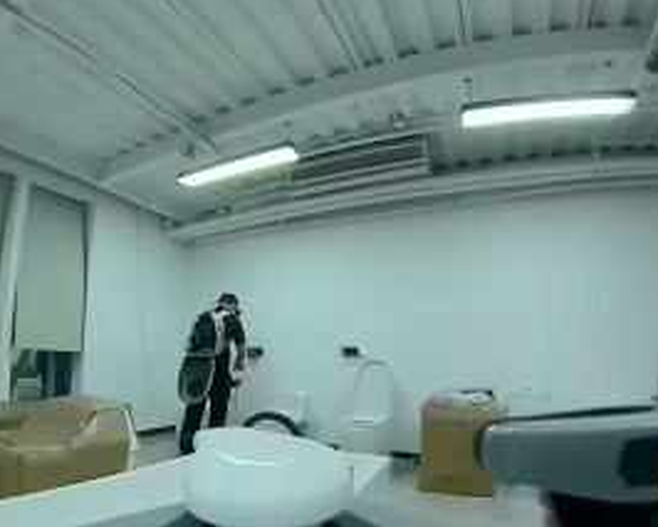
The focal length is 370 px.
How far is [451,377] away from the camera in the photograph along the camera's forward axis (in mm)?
3412

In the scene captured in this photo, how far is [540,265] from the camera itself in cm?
339.2

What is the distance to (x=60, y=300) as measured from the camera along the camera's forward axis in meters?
2.989

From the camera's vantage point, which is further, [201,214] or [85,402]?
[201,214]

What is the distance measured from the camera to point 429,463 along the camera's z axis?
8.305 feet

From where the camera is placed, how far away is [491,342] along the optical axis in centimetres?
337.8

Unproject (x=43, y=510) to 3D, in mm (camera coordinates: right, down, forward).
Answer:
(-728, 641, 663)

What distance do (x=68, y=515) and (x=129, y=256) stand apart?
363.6cm

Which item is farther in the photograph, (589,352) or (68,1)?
(589,352)

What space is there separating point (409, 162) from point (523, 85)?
3.545ft

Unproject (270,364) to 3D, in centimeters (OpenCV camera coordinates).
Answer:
(-62.9, 112.6, 399.5)

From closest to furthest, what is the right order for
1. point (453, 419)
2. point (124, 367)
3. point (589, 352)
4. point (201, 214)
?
point (453, 419), point (589, 352), point (124, 367), point (201, 214)

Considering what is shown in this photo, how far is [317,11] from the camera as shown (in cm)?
201.5

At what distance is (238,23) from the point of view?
2045mm

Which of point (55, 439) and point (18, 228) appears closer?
point (55, 439)

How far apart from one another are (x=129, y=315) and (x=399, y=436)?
3.133m

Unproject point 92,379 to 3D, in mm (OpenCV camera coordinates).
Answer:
(-2338, 1139, 3123)

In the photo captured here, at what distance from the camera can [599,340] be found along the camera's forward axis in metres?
3.075

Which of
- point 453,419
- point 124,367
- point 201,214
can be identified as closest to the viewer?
point 453,419

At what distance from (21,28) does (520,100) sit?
316.5 centimetres

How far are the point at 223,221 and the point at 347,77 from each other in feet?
7.254

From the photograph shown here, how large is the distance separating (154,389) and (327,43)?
384.5 cm

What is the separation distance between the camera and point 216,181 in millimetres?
3920
